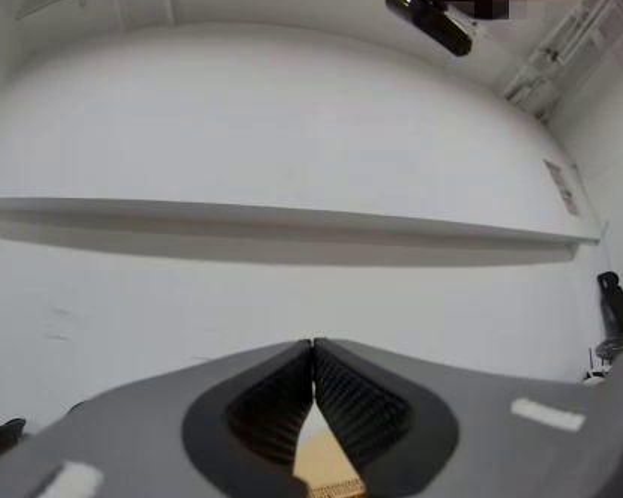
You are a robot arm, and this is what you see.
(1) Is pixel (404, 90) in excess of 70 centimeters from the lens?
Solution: Yes
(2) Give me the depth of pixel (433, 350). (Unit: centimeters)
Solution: About 83.1 centimeters
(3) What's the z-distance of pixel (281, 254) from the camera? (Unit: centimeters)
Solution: About 83.2 centimeters
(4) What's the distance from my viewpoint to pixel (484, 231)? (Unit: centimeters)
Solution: About 96.4 centimeters
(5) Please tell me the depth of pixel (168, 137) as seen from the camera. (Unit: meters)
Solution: About 0.720 meters
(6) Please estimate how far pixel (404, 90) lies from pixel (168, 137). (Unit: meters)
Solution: About 1.321 meters
